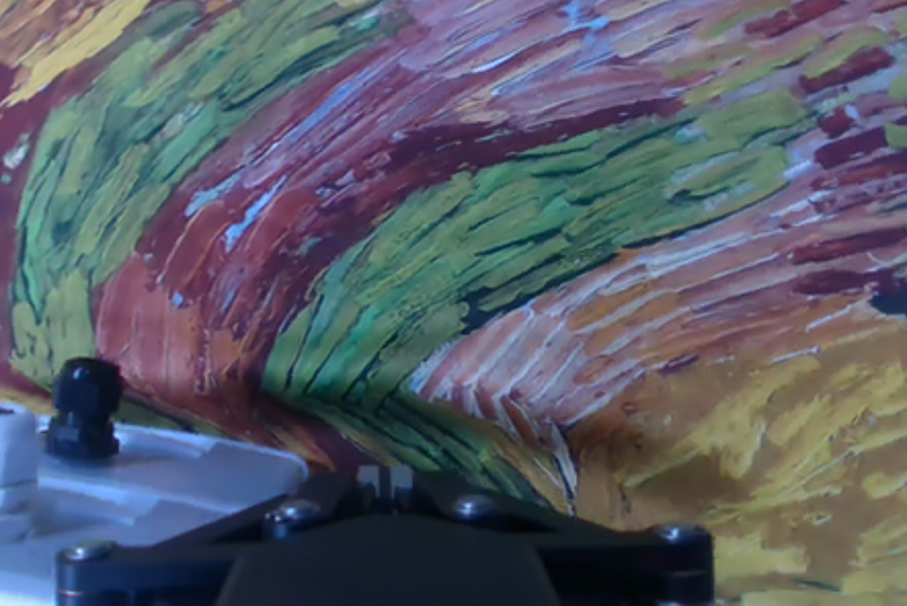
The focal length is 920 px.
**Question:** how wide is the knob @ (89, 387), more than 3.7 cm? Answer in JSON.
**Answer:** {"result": false}

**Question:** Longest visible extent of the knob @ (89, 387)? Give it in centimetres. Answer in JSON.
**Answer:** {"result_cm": 3.6}

